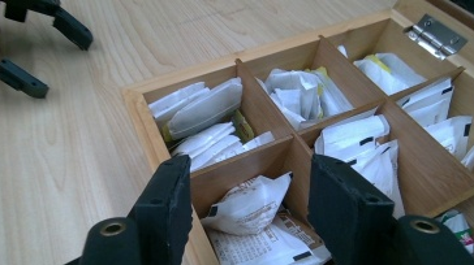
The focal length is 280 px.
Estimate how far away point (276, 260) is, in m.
0.15
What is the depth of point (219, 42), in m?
0.33
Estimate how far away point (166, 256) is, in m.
0.07
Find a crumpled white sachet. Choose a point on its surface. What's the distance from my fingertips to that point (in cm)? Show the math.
Where the fingertips would meet: at (248, 172), depth ≈ 11.2 cm
Crumpled white sachet: at (244, 214), depth ≈ 15.7 cm
Ahead = object depth − fingertip depth = 15.7 − 11.2 = 4.5 cm
Right of the fingertips ≈ 0.1 cm
Down from the fingertips ≈ 2.6 cm
Straight-line distance = √(ahead² + right² + down²) = √(4.5² + 0.1² + 2.6²) = 5.2 cm
